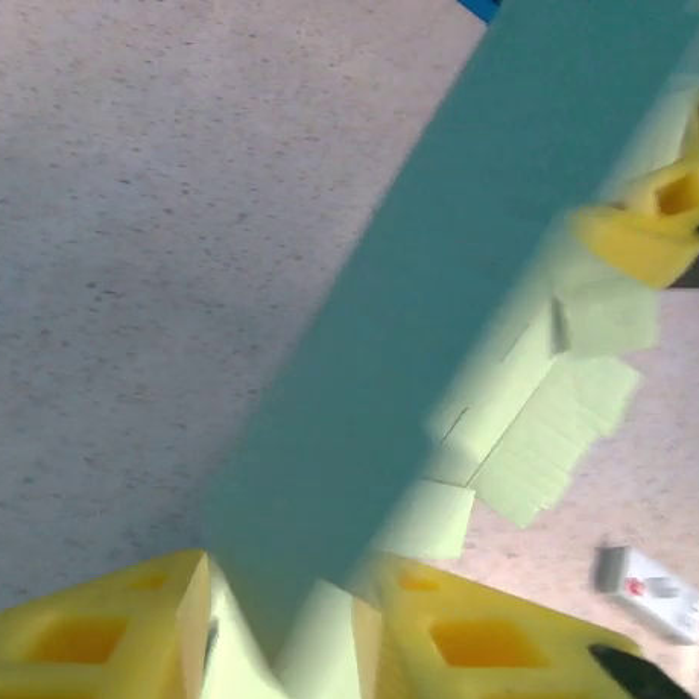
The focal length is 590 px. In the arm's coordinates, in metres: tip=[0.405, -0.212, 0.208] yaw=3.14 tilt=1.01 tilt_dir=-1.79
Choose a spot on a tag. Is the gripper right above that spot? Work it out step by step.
Tag: pixel (652, 584)
Spot straight below the gripper: (140, 646)
Gap right in the image ≈ 0.288 m
Gap up in the image ≈ 0.037 m
Image right, in the arm's axes = (cos(yaw), sin(yaw)) = (cos(3.14), sin(3.14)) = (-1.000, 0.002)
Image up, in the arm's axes = (-sin(yaw), cos(yaw)) = (-0.002, -1.000)
Move = gap right * image right + gap up * image up = 0.288 * (-1.000, 0.002) + 0.037 * (-0.002, -1.000) = (-0.288, -0.036) m
Target = tip + move = (0.405, -0.212) + (-0.288, -0.036) = (0.117, -0.248) m
Distance to move = sqrt((-0.288)^2 + (-0.036)^2) = 0.290 m
Lined up (within 0.02 m)? 0.290 >= 0.02, so no
